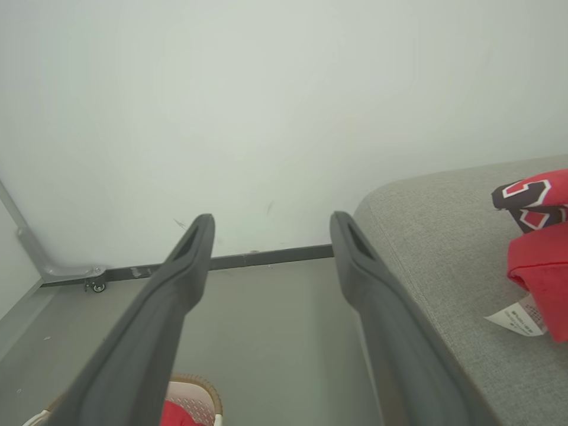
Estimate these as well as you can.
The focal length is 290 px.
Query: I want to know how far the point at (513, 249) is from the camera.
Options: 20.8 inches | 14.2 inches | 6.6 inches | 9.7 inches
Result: 9.7 inches
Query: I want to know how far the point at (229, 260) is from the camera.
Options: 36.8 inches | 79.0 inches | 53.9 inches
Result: 36.8 inches
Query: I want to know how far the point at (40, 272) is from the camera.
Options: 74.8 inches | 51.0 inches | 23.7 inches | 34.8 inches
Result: 34.8 inches
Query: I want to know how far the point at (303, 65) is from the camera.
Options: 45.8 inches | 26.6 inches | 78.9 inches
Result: 26.6 inches
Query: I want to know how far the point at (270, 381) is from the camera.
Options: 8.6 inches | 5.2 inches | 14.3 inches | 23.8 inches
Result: 23.8 inches
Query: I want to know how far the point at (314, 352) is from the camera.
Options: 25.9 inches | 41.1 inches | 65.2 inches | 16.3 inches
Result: 25.9 inches
